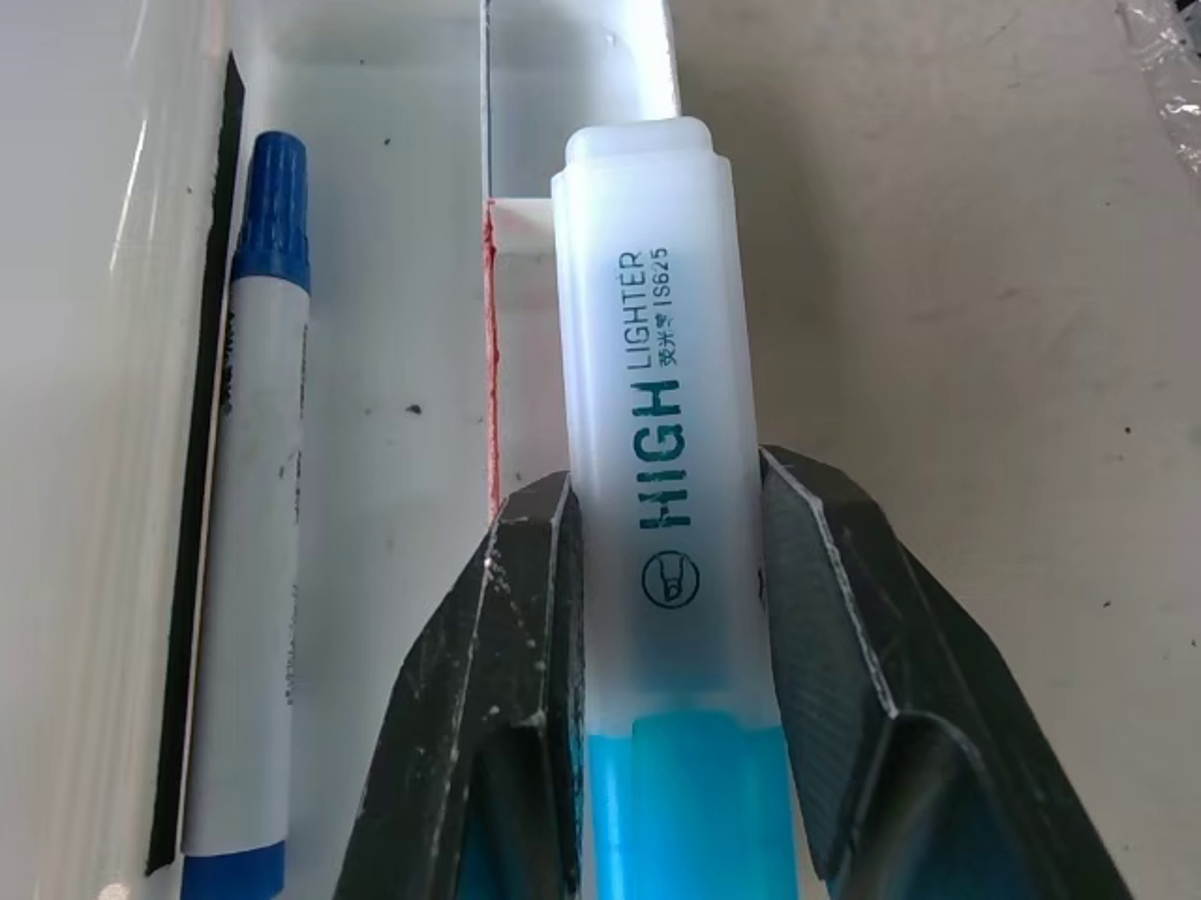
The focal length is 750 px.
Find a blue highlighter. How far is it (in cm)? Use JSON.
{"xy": [646, 377], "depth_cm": 9.8}
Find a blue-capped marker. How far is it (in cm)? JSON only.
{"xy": [254, 525], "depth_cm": 10.7}
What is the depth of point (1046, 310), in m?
0.15
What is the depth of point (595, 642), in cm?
9.5
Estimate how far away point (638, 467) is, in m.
0.10
